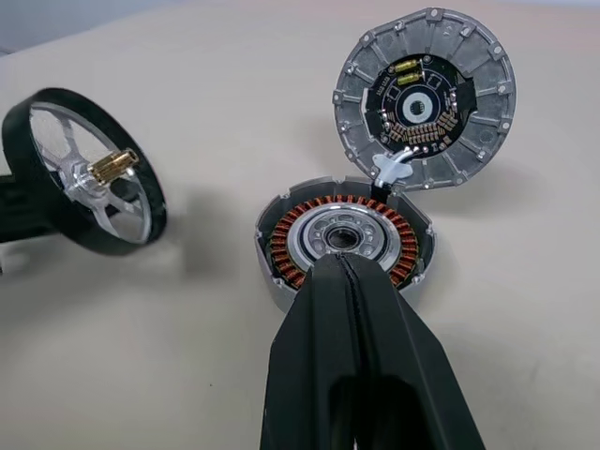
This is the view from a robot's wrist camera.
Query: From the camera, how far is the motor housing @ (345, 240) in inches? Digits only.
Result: 7.7
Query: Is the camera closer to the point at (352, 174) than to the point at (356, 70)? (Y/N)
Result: N.
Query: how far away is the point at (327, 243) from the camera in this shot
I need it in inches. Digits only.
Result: 7.6
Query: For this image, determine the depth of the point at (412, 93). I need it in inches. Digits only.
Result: 7.7
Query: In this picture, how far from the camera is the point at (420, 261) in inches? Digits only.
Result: 7.2
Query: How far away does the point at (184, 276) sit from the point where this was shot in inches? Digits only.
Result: 8.3
